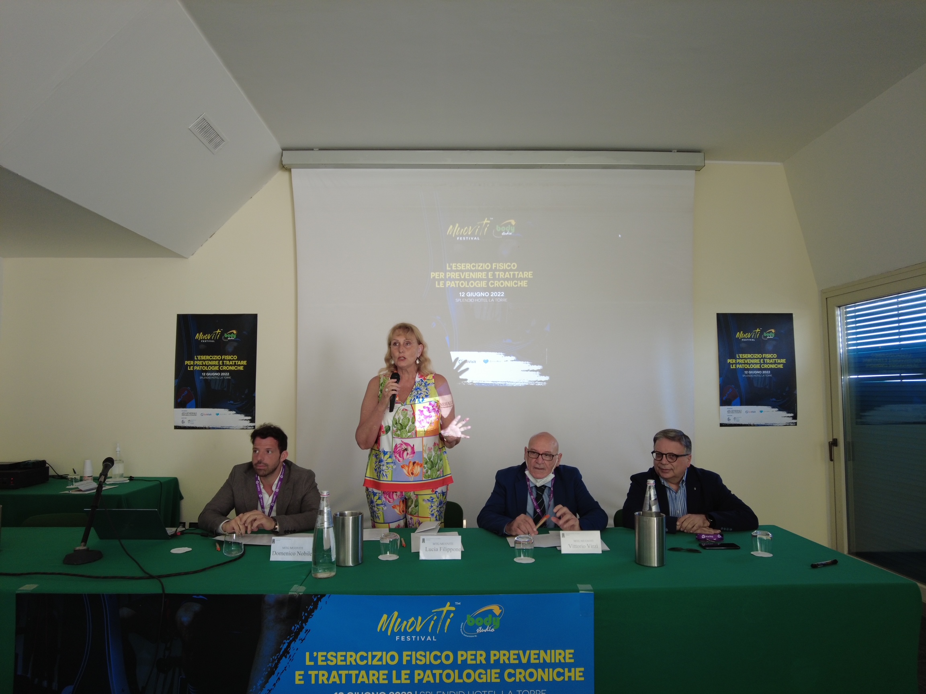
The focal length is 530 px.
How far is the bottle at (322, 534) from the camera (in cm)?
195.0
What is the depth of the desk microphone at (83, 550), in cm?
215.4
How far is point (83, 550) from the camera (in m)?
2.085
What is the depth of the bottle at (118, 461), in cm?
377.1
